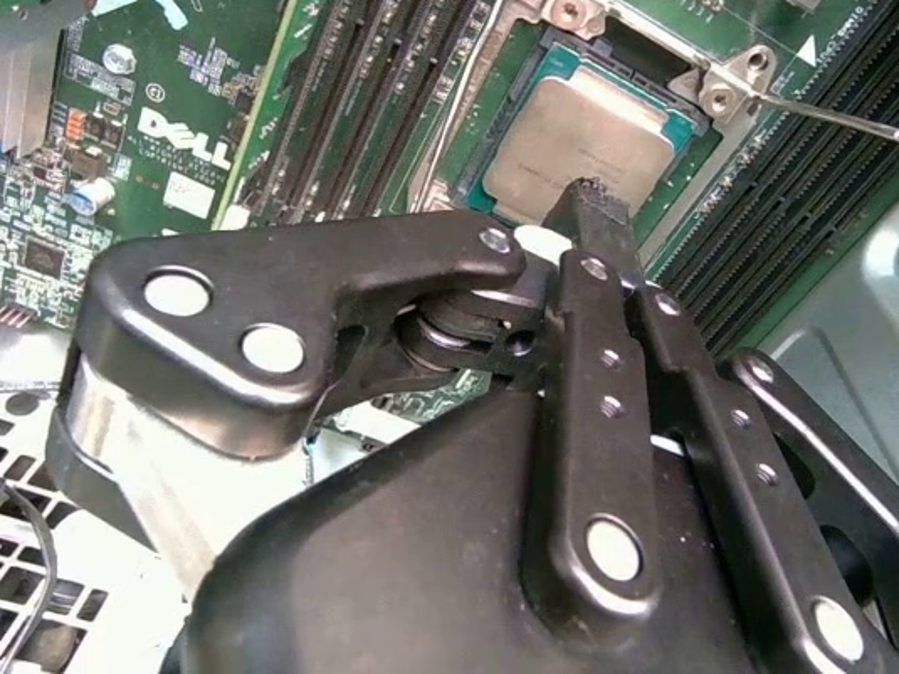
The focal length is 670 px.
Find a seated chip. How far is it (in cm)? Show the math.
Pixel: (583, 123)
Edge pixels: (513, 120), (649, 194)
Size in the image = sqrt((649 - 513)^2 + (194 - 120)^2) = 155 px
Physical size ≈ 4.3 cm
Distance from the camera = focal length * physical size / size in the image = 670 * 4.3 / 155 = 18.6 cm
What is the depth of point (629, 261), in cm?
14.0
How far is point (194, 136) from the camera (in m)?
0.19
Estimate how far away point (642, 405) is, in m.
0.09
